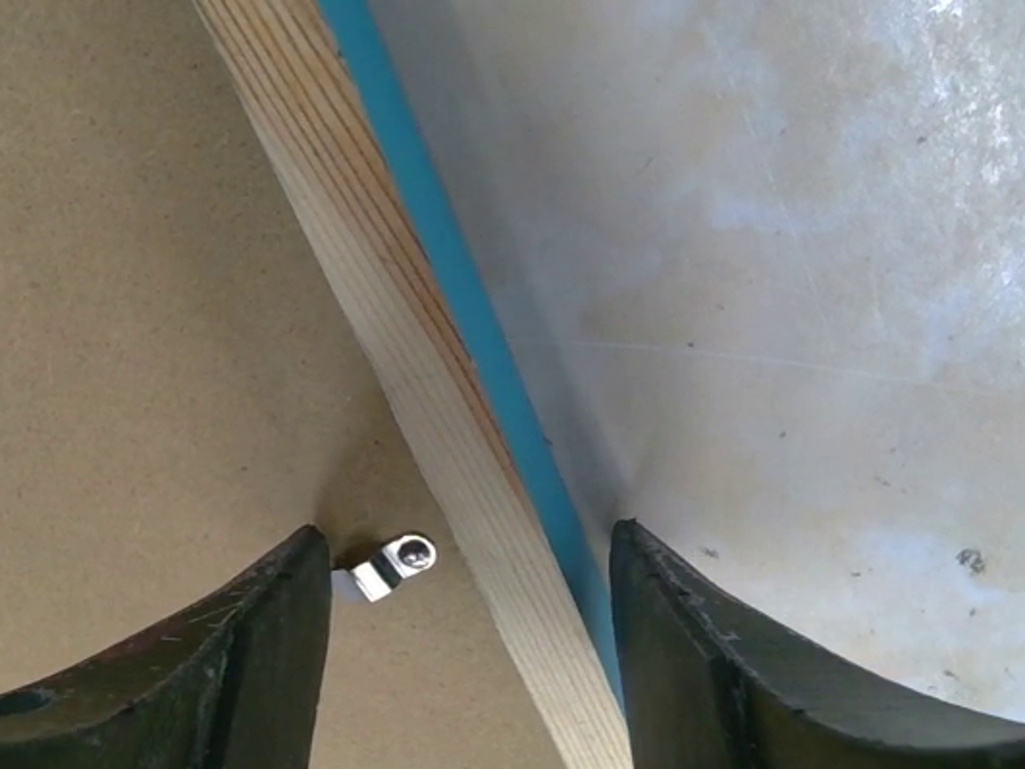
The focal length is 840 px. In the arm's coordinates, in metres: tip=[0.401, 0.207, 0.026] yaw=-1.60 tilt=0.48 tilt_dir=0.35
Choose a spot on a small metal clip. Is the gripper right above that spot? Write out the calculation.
Small metal clip: at (405, 556)
Spot straight below the gripper: (475, 526)
Gap right in the image: about -0.014 m
Gap up in the image: about -0.009 m
Image right, in the arm's axes = (cos(yaw), sin(yaw)) = (cos(-1.60), sin(-1.60)) = (-0.029, -1.000)
Image up, in the arm's axes = (-sin(yaw), cos(yaw)) = (1.000, -0.029)
Move = gap right * image right + gap up * image up = -0.014 * (-0.029, -1.000) + (-0.009) * (1.000, -0.029) = (-0.009, 0.014) m
Target = tip + move = (0.401, 0.207) + (-0.009, 0.014) = (0.392, 0.221) m
Distance to move = sqrt((-0.009)^2 + 0.014^2) = 0.017 m
Lined up (within 0.02 m)? 0.017 < 0.02, so yes
